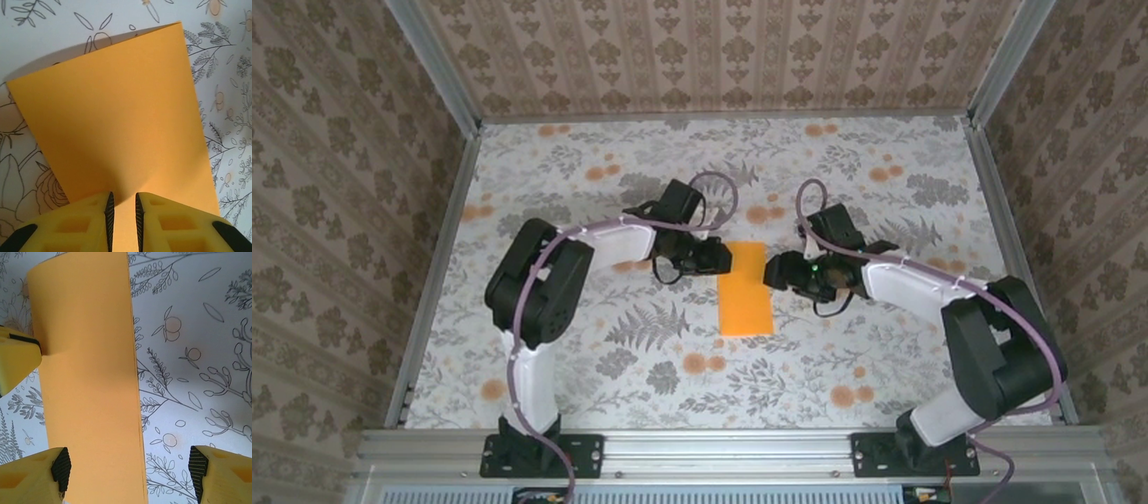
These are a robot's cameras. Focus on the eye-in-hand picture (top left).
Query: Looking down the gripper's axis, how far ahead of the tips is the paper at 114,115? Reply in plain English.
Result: The approach depth from the fingertips to the paper at 114,115 is about 2.0 cm.
